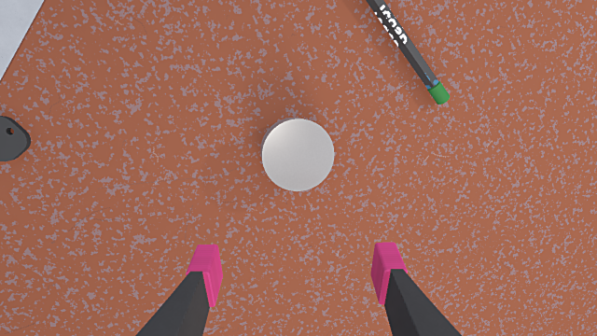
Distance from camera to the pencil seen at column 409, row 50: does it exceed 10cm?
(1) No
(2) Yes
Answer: 2
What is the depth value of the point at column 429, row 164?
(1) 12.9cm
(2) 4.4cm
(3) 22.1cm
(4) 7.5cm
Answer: 3
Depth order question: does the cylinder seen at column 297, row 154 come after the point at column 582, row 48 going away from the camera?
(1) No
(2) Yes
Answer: 1
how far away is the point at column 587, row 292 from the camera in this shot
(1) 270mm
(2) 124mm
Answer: 1
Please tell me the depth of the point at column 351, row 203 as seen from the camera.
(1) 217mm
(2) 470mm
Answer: 1
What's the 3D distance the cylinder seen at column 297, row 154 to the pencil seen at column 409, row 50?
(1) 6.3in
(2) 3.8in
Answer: 2
